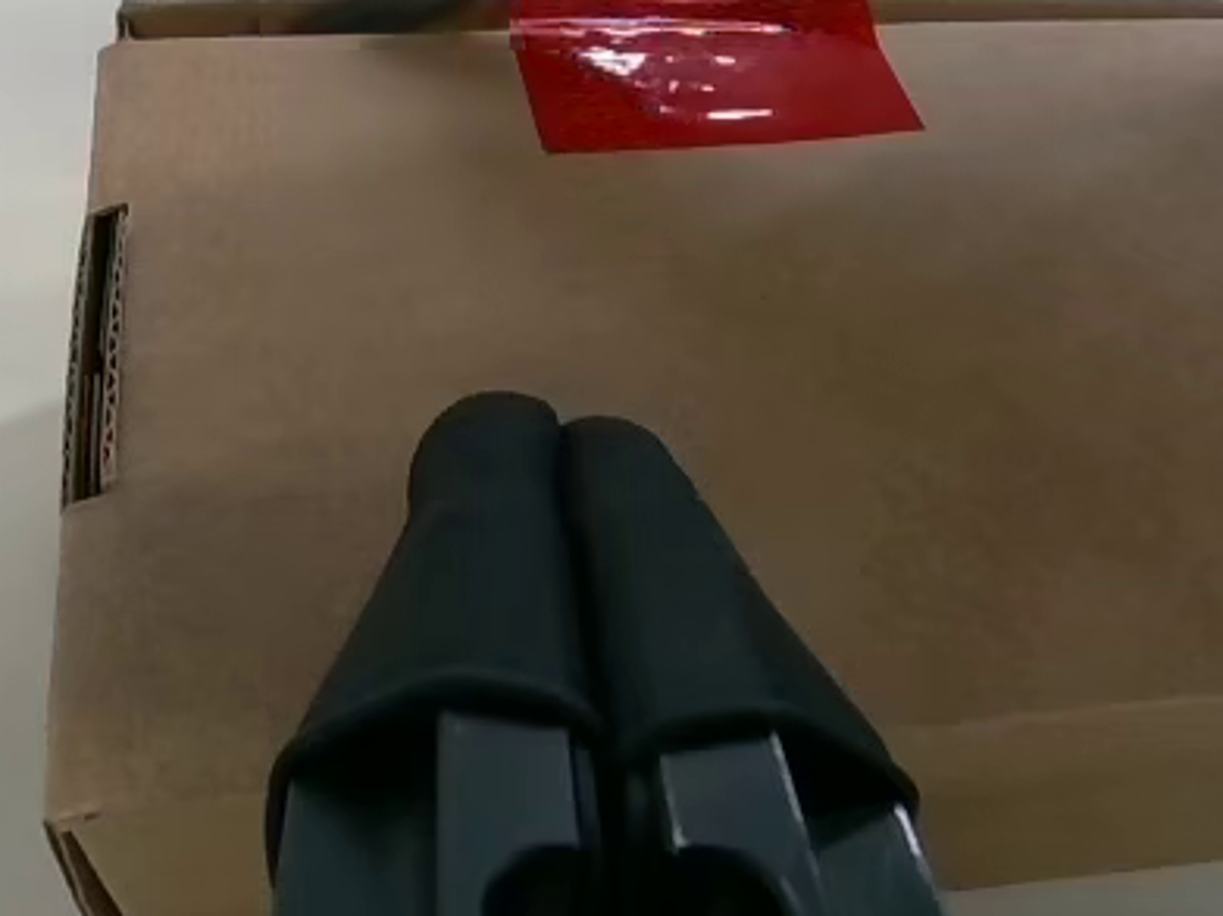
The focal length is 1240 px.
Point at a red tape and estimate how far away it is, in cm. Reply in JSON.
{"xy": [711, 73], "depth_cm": 14.4}
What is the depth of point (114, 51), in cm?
14.4
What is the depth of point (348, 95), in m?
0.143
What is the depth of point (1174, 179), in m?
0.138
